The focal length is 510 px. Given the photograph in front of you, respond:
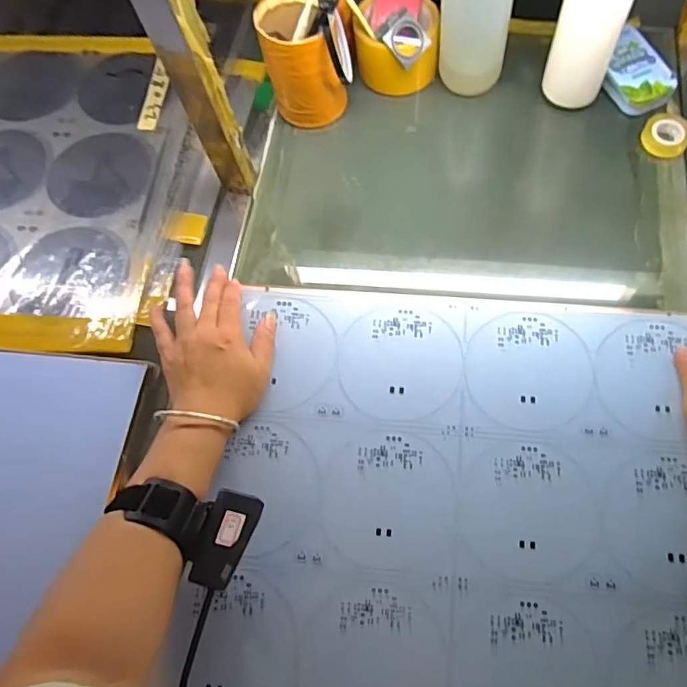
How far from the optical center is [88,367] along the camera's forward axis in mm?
784

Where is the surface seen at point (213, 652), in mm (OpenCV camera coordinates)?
(-103, 249, 401)

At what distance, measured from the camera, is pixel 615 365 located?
46.1 cm

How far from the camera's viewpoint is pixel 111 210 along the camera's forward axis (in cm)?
59.8

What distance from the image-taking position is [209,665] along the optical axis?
1.303ft

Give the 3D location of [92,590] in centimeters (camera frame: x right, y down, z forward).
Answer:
(-15.6, 15.7, 32.8)

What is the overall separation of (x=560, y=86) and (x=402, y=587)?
1.839ft

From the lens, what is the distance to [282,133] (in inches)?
24.82

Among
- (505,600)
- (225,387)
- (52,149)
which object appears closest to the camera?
(505,600)

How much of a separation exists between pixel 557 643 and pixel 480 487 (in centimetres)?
13.7

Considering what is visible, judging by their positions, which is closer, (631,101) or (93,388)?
(631,101)

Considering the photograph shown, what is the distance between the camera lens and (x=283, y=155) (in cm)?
61.7

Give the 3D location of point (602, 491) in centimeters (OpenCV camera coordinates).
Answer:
(22.8, 13.1, 41.6)

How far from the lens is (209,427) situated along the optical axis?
16.90 inches

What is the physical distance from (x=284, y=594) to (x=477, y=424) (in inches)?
8.74

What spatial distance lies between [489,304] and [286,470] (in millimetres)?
253

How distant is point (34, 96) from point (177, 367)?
1.391 feet

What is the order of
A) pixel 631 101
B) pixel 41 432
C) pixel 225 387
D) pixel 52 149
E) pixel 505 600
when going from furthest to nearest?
pixel 41 432 > pixel 52 149 > pixel 631 101 > pixel 225 387 > pixel 505 600

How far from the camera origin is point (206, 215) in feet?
1.91

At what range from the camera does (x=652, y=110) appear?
1.834ft

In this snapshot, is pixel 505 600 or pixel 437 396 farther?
pixel 437 396

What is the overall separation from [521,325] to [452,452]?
0.14 meters

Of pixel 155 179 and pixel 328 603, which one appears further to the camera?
pixel 155 179
